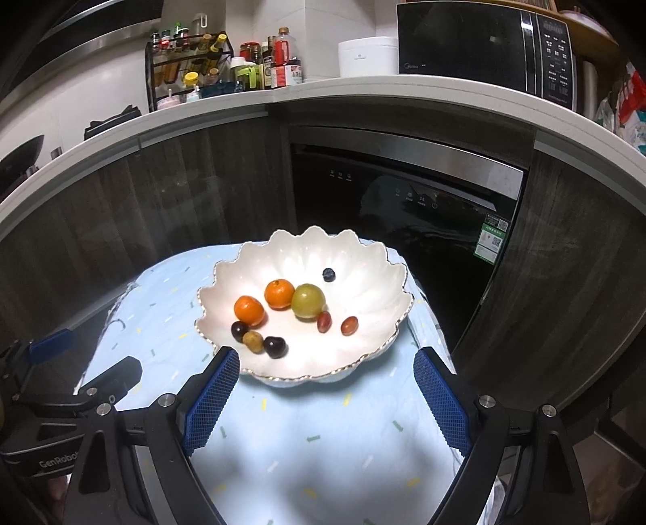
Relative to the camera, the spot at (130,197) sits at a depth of 43.3 centimeters.
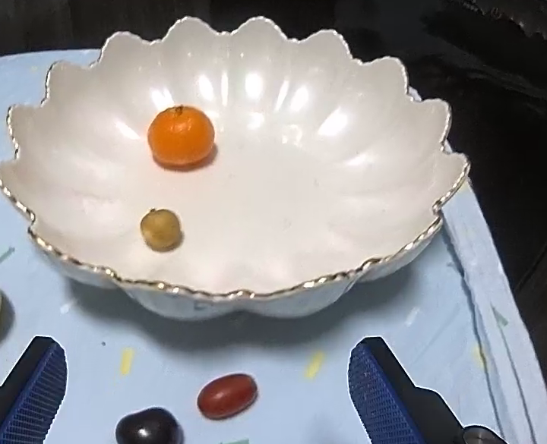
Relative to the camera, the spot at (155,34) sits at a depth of 69.8 centimeters.
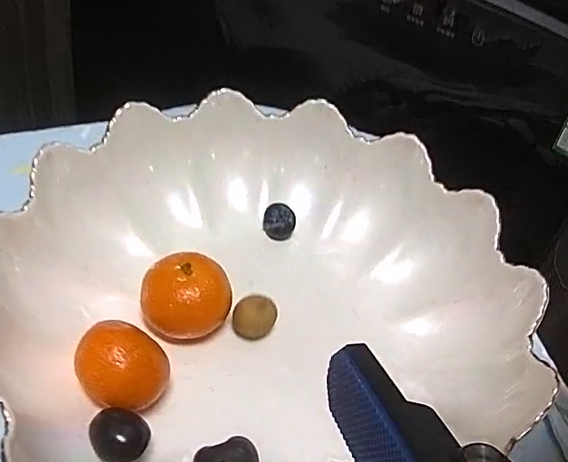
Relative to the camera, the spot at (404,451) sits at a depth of 8.4 centimeters.
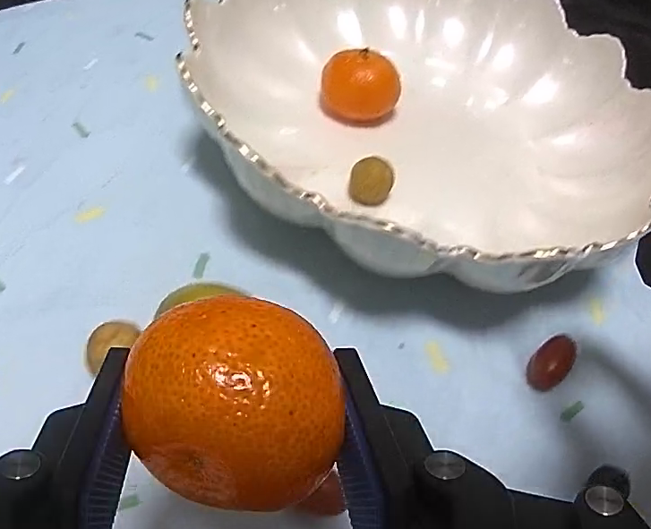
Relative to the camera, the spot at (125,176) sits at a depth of 27.0 centimeters.
